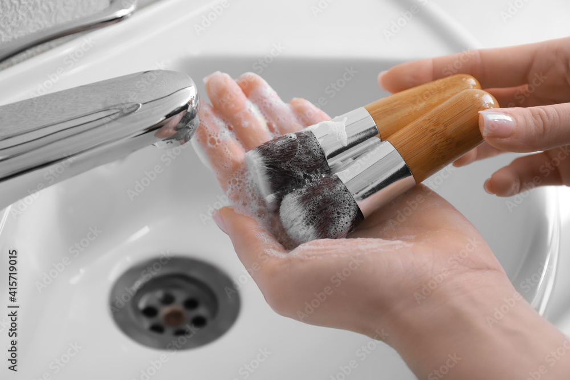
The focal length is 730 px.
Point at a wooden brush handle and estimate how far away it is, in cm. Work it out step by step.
Position in the image: (415, 102)
Edge pixels: (374, 121), (472, 77)
Size in pixels = √((472 − 374)² + (121 − 77)²) = 107 px
Actual size ≈ 5.4 cm
Depth = focal length × actual size ÷ size in pixels = 730 × 5.4 ÷ 107 = 36.8 cm
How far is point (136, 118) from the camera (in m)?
0.264
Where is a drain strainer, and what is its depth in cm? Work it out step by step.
Position in the image: (173, 303)
Edge pixels: (109, 302), (238, 304)
Size in pixels = √((238 − 109)² + (304 − 302)²) = 129 px
Actual size ≈ 7.1 cm
Depth = focal length × actual size ÷ size in pixels = 730 × 7.1 ÷ 129 = 40.2 cm
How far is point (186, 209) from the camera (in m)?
0.443
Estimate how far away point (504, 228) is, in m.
0.396
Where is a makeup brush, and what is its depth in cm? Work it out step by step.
Position in the image: (342, 137)
Edge pixels: (253, 182), (472, 77)
Size in pixels = √((472 − 253)² + (182 − 77)²) = 243 px
Actual size ≈ 11.8 cm
Depth = focal length × actual size ÷ size in pixels = 730 × 11.8 ÷ 243 = 35.4 cm
